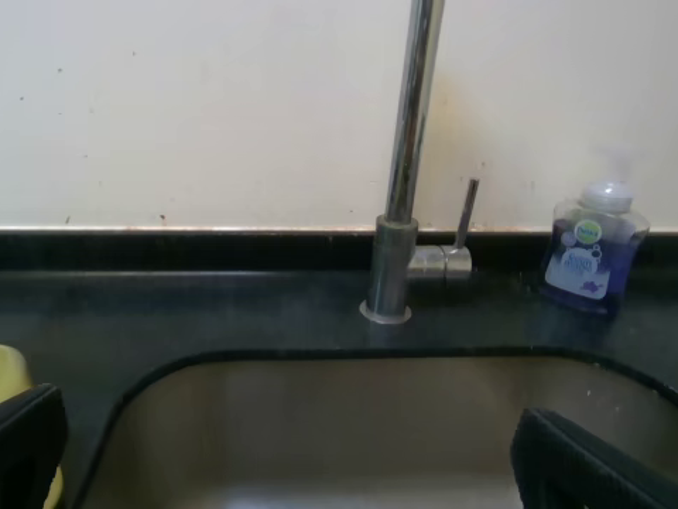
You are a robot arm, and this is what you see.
Physically, the blue soap bottle is about 12.5 cm in length.
The z-distance from the camera to the blue soap bottle is 43.3 cm.
A straight line from the side lever at (x=468, y=212) to the blue soap bottle at (x=599, y=255) would be 13.4 cm long.
